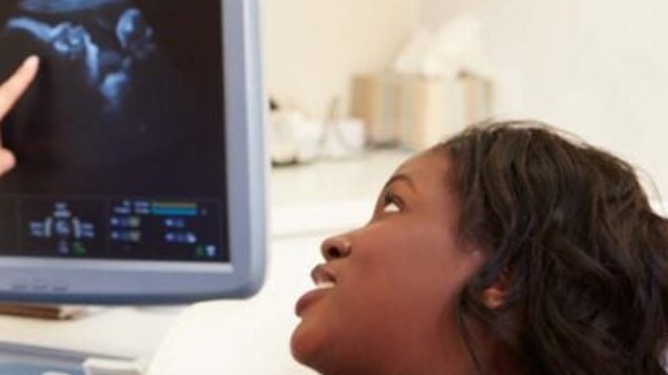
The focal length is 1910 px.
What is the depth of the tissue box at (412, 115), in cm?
404.7
